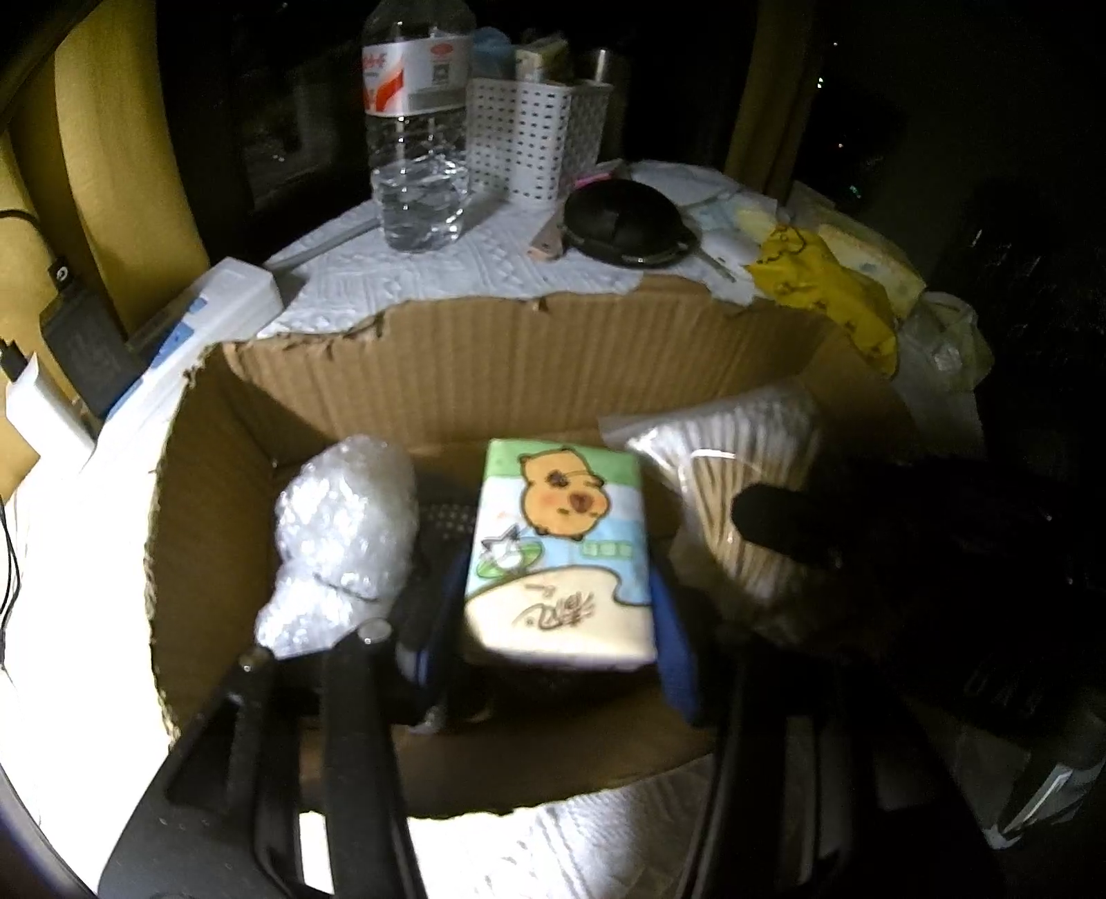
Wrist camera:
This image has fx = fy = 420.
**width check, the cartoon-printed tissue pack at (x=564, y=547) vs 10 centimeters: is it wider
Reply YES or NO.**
NO

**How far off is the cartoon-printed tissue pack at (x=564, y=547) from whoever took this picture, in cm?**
10.3 centimeters

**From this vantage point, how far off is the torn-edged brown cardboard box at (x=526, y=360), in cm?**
14.8 centimeters

